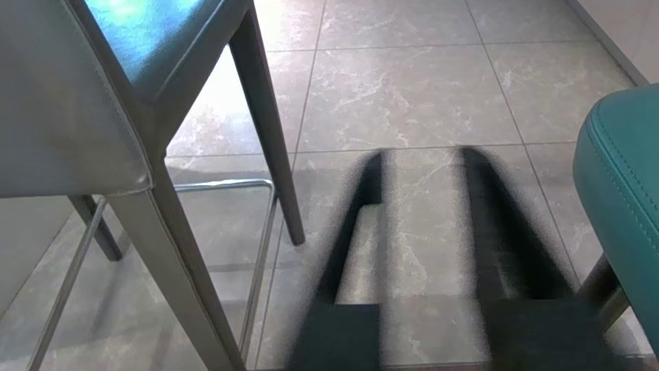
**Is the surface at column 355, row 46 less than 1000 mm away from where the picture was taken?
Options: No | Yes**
No

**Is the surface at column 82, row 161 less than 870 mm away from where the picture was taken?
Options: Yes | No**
Yes

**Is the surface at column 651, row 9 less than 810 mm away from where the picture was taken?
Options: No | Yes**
No

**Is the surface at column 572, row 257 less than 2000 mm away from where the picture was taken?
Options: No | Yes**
Yes

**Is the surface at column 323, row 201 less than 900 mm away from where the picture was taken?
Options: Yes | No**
No

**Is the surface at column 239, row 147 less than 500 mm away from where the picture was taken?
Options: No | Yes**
No

